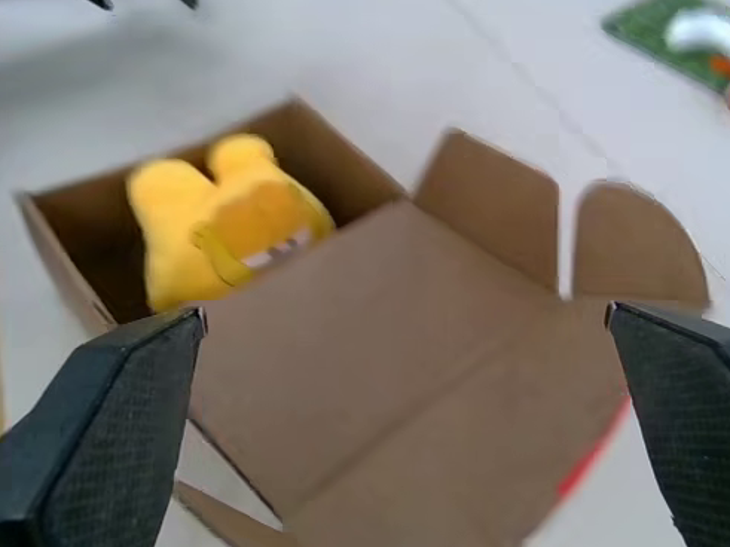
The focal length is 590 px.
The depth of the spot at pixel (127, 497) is 0.072 meters.
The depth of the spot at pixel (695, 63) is 0.565 meters.
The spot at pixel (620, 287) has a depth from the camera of 0.249 meters.
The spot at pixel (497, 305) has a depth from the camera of 0.264 meters.
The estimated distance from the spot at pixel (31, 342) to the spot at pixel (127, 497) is 0.258 meters.
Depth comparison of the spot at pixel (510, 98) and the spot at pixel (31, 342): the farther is the spot at pixel (510, 98).
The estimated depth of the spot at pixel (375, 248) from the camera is 0.277 meters.
